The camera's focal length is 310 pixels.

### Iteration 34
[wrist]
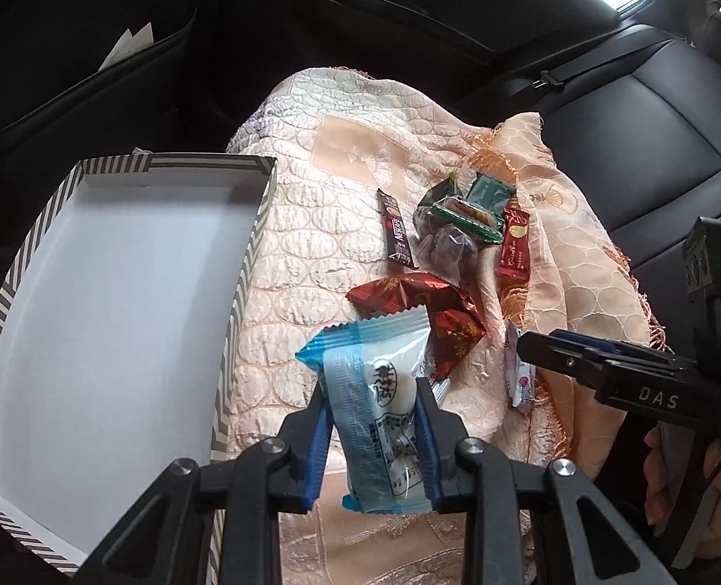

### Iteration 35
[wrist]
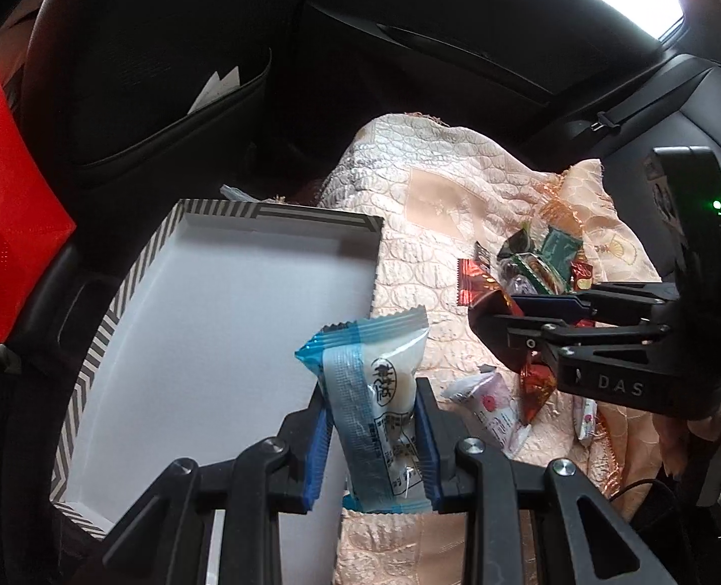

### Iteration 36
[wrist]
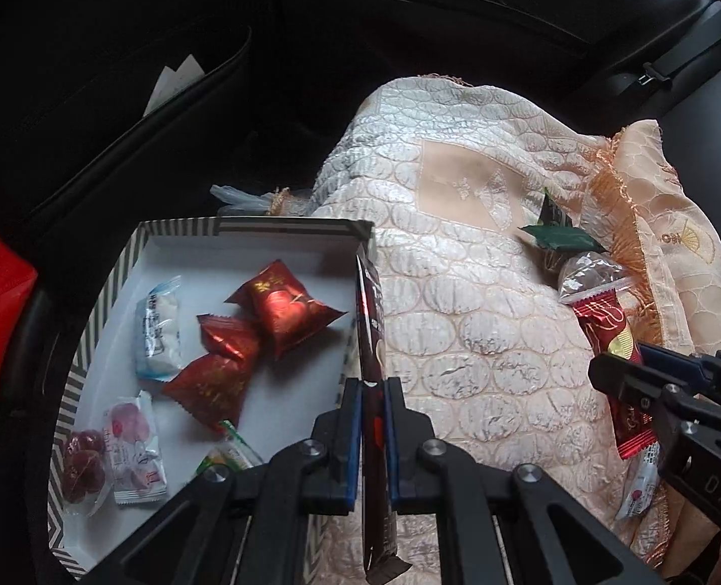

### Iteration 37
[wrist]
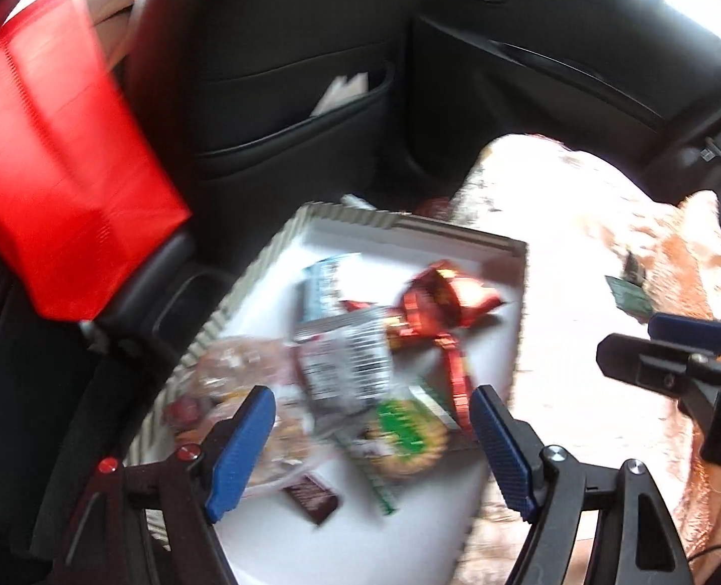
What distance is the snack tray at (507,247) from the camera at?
The snack tray at (507,247) sits about 24.8 centimeters away.

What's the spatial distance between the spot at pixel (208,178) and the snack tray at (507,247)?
They're about 27.6 centimeters apart.

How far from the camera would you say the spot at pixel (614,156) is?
45.0 centimeters or so.

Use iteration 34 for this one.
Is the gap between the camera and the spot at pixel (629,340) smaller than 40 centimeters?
yep

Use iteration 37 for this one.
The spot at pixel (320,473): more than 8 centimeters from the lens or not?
yep

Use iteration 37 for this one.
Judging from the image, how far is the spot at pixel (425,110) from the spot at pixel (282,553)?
It's about 78.4 centimeters.

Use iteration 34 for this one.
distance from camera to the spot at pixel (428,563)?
Maybe 15.2 centimeters.

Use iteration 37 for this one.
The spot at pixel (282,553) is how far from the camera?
Roughly 13.8 centimeters.

